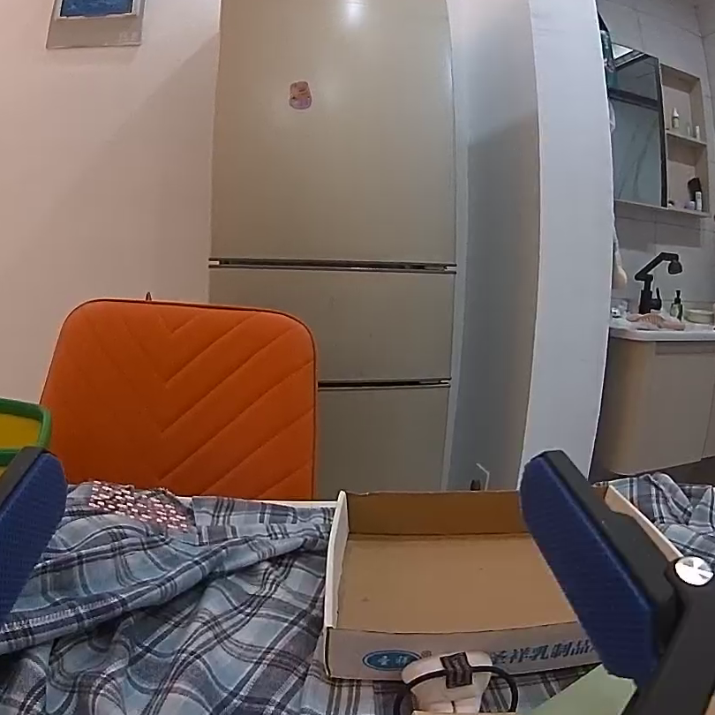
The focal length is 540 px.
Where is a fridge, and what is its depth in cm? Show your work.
Location: (333, 109)
Edges: (212, 207), (455, 210)
Apparent size = sqrt((455 - 212)^2 + (210 - 207)^2) = 243 px
Physical size ≈ 50.9 cm
Distance = focal length * physical size / apparent size = 540 * 50.9 / 243 = 113.1 cm
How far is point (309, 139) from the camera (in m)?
1.08
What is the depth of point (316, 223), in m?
1.09
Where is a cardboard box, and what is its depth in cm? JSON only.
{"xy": [425, 575], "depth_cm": 35.0}
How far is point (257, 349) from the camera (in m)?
0.60
